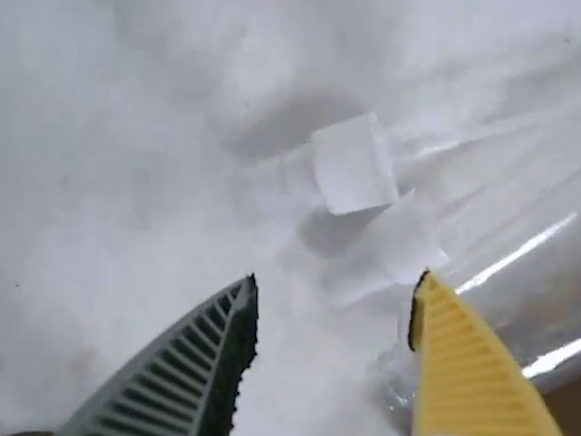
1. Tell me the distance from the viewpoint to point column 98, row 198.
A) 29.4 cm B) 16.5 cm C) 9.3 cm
B)
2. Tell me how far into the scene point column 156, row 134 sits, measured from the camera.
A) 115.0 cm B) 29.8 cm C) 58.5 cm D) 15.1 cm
D)
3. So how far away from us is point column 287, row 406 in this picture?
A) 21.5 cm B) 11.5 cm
A)
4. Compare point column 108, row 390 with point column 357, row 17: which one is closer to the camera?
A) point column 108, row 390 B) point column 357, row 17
A)
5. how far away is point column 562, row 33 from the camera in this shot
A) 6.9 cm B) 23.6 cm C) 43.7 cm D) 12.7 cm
D)
